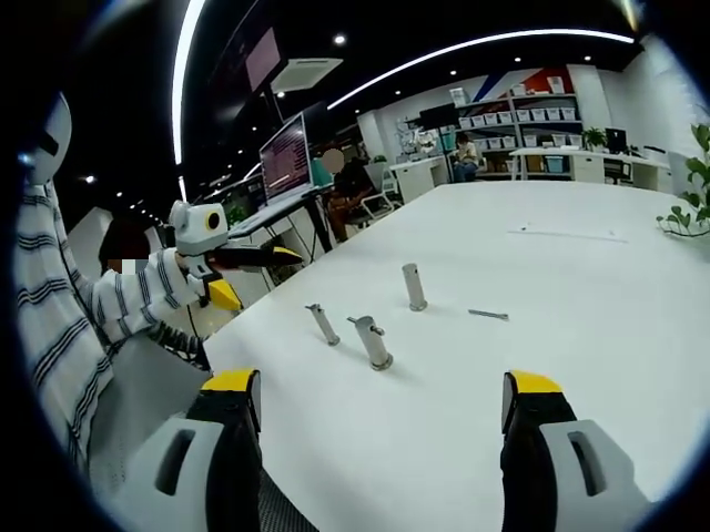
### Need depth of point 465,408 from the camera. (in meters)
0.172 m

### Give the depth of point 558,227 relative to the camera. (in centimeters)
38.7 cm

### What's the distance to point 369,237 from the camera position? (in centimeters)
66.3 cm

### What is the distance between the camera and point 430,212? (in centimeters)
72.3 cm

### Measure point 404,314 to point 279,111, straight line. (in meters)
0.803 m

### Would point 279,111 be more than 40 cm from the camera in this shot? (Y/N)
Y

